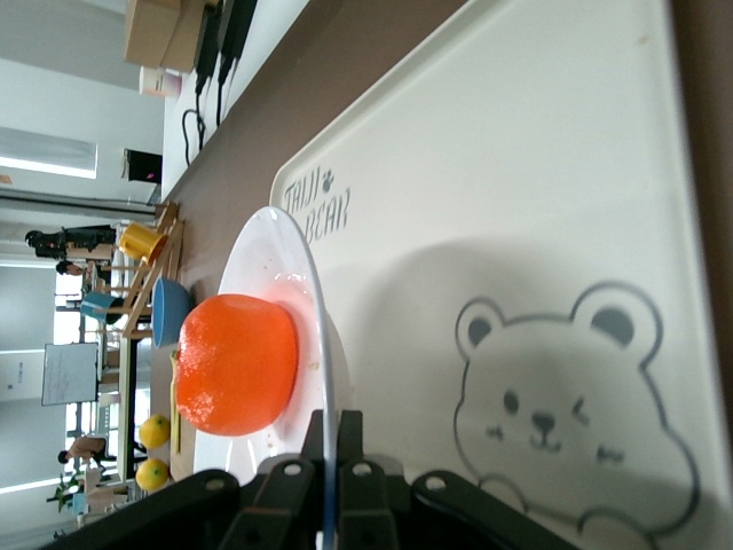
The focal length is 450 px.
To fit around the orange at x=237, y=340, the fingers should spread 0.054 metres.
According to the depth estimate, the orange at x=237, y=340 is 0.203 metres from the camera.
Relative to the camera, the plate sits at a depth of 0.231 metres.
